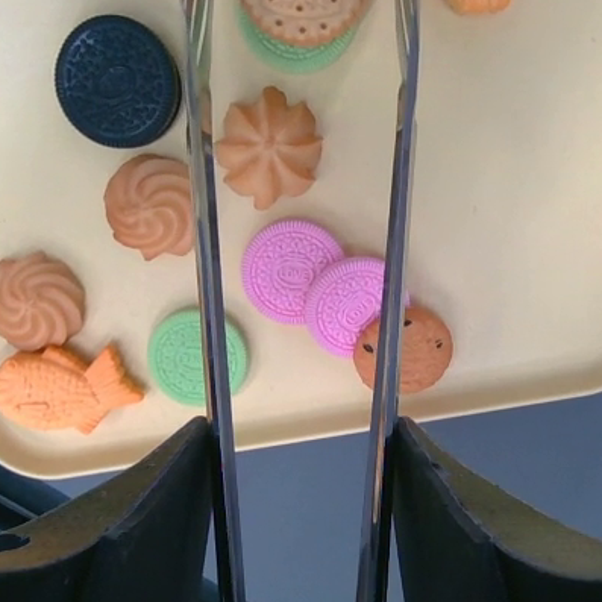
In photo terms, if a rope tied to the orange cookie located at 46,388 is pulled leftwards, does the orange cookie located at 46,388 move toward the centre or away from the centre? Away from the centre
If you trim the photo inward from its left edge, which gets cut off first, the brown cookie located at 305,12 or the orange cookie located at 46,388? The orange cookie
